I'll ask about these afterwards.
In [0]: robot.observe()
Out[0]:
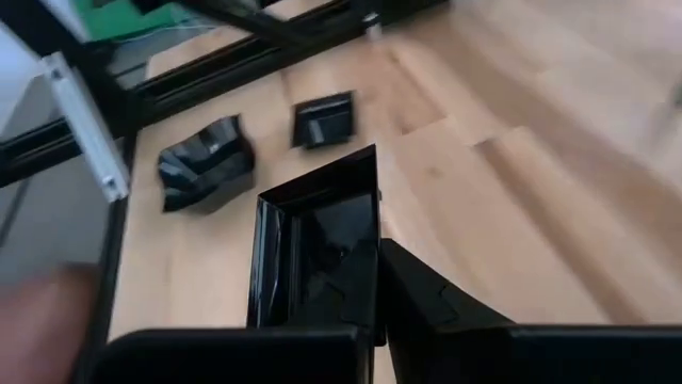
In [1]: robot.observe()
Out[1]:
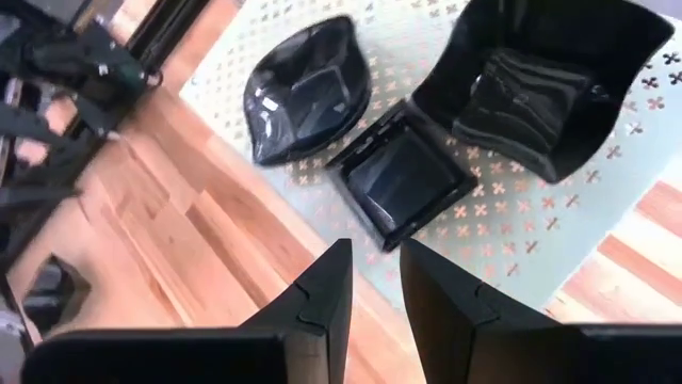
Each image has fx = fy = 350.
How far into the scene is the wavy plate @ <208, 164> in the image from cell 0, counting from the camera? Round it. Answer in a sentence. The camera sees the wavy plate @ <208, 164> in the image from cell 0 at a depth of 30 centimetres.
